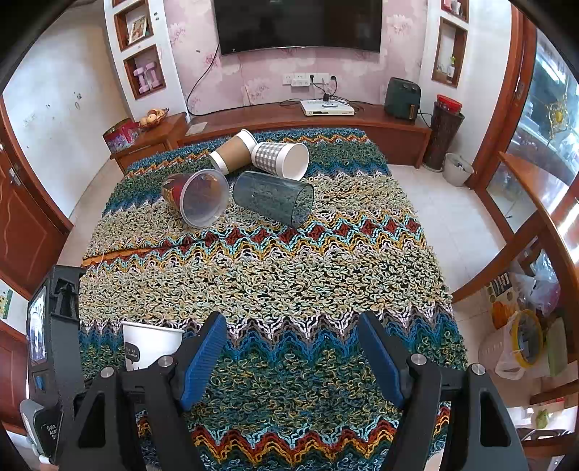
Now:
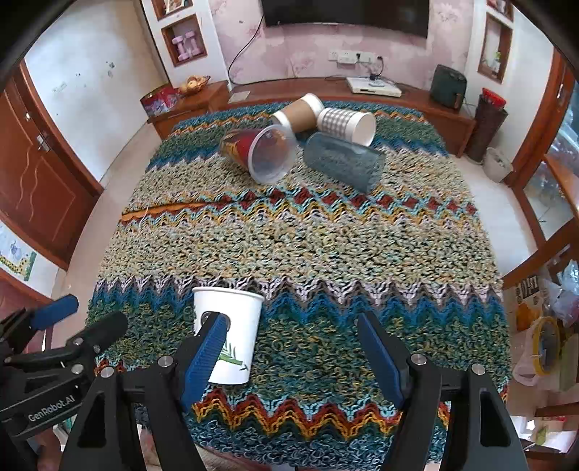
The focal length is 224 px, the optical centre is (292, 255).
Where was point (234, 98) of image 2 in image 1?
[192, 130]
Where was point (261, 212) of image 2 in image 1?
[197, 255]
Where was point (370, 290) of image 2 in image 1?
[299, 325]
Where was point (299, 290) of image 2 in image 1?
[231, 329]
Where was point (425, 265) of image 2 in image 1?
[358, 293]
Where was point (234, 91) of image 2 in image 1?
[192, 123]
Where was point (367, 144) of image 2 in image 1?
[301, 175]
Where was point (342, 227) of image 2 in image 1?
[271, 264]
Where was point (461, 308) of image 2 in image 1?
[402, 332]
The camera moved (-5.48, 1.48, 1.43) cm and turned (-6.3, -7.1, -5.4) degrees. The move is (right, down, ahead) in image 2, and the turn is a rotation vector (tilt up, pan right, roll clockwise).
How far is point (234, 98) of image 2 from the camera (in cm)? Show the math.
Match in image 1: (192, 130)
Lens distortion: too large to triangulate
Depth ≈ 117.4 cm
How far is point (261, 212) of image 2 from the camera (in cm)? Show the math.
Match in image 1: (197, 255)
Lens distortion: too large to triangulate
Depth ≈ 30.9 cm
